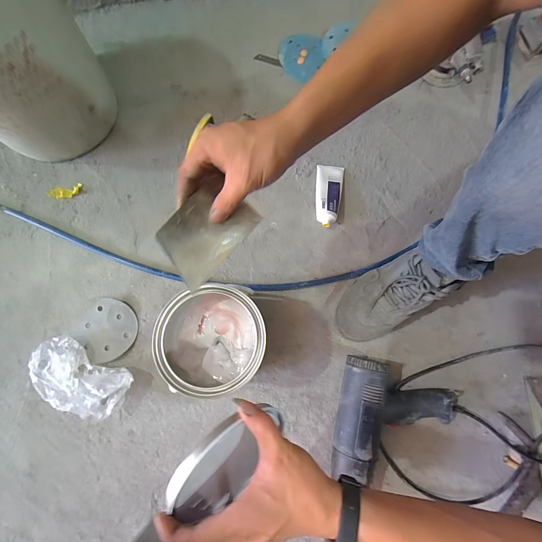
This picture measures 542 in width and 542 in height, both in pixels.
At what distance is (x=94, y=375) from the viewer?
0.478m

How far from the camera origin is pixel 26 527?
0.446m

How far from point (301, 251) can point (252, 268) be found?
0.105m

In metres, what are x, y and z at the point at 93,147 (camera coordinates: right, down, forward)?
(-0.369, -0.257, 0.563)

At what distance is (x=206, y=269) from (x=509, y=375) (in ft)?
1.882

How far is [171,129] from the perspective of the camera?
61.0cm

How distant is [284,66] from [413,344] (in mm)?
658

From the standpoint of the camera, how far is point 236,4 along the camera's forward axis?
24.11 inches

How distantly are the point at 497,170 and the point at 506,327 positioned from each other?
1.426 ft

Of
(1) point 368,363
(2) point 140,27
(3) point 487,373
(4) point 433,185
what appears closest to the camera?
(1) point 368,363

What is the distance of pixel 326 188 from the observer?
1.828 feet

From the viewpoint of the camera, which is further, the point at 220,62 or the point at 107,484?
the point at 220,62

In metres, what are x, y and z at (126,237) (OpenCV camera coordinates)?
(-0.294, -0.069, 0.552)

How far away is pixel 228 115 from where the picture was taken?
1.937 feet

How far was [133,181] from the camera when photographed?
0.562 metres

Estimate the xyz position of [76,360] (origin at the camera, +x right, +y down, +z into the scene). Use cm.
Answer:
(-35.2, 16.2, 49.0)

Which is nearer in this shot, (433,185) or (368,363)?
(368,363)

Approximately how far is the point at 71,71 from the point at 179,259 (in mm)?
450

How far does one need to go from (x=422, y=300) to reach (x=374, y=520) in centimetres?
31.3

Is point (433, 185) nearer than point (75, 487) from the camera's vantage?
No

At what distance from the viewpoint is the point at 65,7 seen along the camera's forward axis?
1.506 feet

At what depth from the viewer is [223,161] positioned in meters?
0.255

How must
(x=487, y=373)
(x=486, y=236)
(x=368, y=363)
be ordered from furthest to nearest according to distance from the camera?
(x=487, y=373)
(x=368, y=363)
(x=486, y=236)
